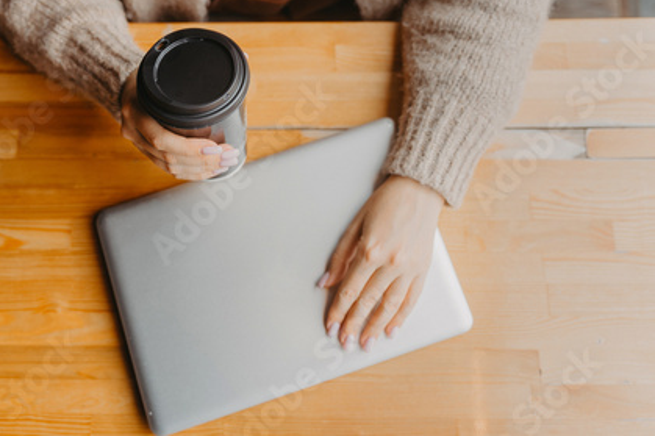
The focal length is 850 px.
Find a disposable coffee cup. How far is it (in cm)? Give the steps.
Location: (197, 88)
Edges: (163, 38), (246, 157)
Size in pixels = √((246 - 163)² + (157 - 38)²) = 145 px
True size ≈ 12.0 cm
Distance = focal length · true size / size in pixels = 850 · 12.0 / 145 = 70.3 cm
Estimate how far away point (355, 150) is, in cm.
90.2
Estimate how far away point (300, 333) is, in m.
0.846
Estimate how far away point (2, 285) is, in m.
0.892
